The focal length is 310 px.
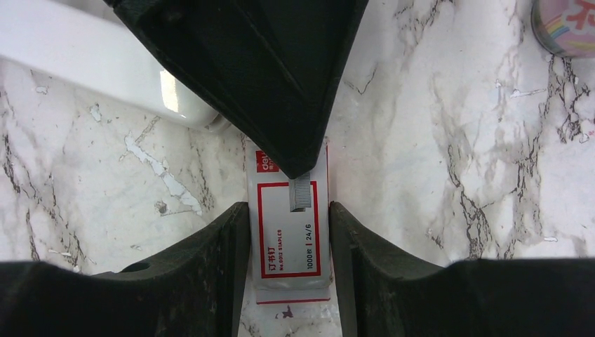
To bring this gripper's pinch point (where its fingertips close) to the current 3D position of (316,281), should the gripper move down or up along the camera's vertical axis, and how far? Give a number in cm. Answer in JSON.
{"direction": "down", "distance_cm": 3.2}

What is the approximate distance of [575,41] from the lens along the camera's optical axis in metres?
0.130

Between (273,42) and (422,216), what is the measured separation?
112 mm

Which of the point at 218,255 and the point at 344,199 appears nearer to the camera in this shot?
the point at 218,255

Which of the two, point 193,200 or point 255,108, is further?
point 193,200

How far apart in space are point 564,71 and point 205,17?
171mm

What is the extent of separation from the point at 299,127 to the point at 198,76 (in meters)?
0.038

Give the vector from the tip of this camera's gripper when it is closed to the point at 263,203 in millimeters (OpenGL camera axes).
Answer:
(-11, 4, 12)

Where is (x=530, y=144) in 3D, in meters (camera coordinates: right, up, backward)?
(0.115, 0.013, -0.150)

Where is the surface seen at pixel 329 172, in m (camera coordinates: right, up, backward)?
(0.015, -0.001, -0.153)

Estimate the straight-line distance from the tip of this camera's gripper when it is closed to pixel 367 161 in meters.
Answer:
0.046

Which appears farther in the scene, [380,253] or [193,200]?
[193,200]

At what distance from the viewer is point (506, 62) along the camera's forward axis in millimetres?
149

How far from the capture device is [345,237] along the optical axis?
0.326ft

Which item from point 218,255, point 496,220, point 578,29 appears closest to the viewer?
point 218,255

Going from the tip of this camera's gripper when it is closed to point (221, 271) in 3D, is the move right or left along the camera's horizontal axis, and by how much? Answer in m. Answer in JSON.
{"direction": "left", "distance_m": 0.019}

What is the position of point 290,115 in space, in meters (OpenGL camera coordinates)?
(-0.003, 0.019, -0.105)

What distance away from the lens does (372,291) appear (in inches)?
2.41

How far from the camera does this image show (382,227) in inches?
6.03

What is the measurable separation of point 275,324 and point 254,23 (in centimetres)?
14.0

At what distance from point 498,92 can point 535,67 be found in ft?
0.071

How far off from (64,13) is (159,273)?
112 millimetres

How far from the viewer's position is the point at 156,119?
0.154 m

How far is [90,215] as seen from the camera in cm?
15.6

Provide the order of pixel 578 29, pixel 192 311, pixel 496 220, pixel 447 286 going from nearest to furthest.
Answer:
1. pixel 447 286
2. pixel 192 311
3. pixel 578 29
4. pixel 496 220

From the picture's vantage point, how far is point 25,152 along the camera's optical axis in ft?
0.512

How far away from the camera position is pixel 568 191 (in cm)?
15.0
